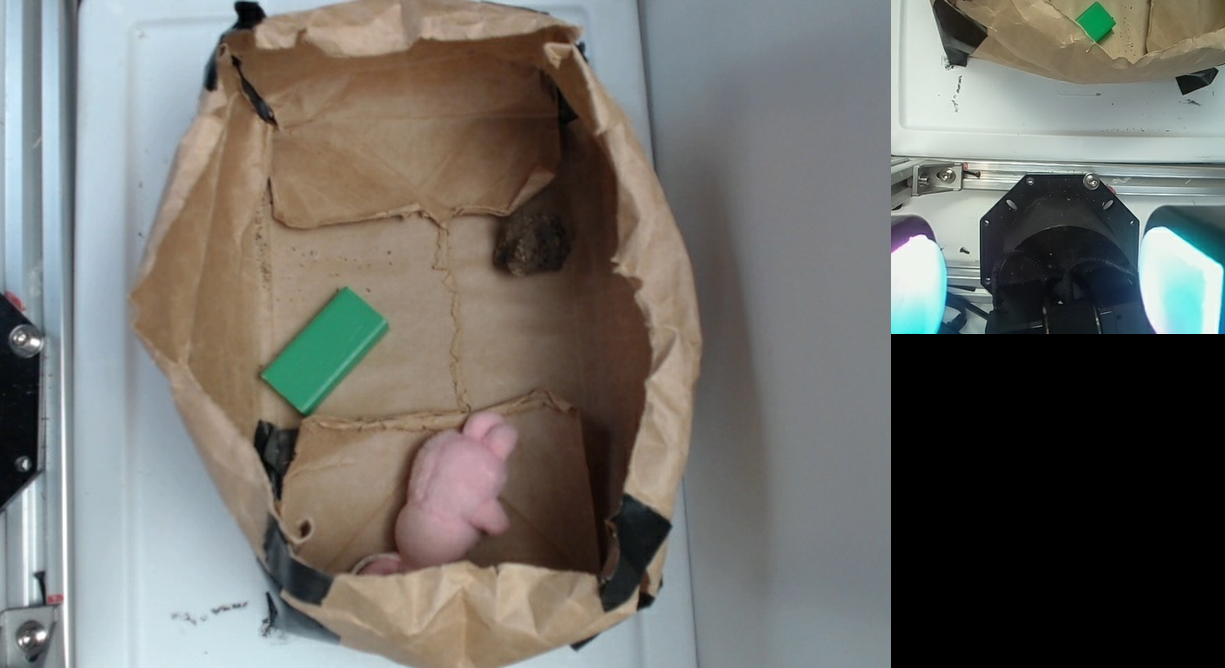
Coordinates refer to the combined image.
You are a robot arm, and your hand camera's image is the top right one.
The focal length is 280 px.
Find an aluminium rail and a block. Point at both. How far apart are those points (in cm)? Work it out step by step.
Aluminium rail: at (1114, 179), depth ≈ 28.6 cm
Block: at (1097, 19), depth ≈ 26.9 cm
Gap across the image ≈ 16.0 cm
Depth gap = 28.6 - 26.9 = 1.7 cm
Straight-line distance = √(gap across the image² + depth gap²) = √(16.0² + 1.7²) = 16.1 cm
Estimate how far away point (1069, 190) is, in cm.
28.0
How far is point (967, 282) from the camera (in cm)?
29.8
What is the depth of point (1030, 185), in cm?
28.1
